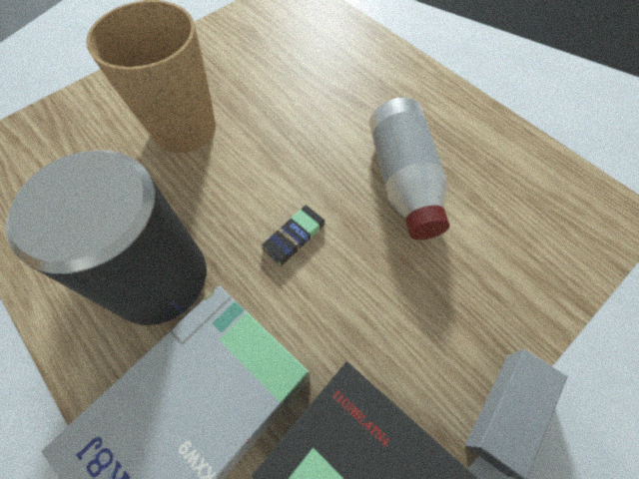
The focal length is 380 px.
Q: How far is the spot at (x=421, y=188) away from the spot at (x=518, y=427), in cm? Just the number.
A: 16.3
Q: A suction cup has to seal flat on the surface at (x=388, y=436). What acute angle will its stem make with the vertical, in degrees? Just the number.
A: 0
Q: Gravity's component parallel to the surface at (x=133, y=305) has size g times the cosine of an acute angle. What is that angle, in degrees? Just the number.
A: 0
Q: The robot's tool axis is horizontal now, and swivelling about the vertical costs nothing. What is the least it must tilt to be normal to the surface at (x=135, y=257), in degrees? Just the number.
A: 0
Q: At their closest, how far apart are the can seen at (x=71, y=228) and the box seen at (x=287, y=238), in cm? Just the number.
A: 4.4
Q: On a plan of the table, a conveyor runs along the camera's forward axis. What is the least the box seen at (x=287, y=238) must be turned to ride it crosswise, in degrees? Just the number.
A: 47
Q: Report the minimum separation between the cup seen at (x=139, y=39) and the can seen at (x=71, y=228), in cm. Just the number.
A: 7.6
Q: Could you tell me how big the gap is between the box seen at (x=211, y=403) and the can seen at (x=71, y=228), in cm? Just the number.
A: 1.6
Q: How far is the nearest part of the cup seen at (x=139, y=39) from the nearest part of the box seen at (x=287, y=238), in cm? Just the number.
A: 11.6
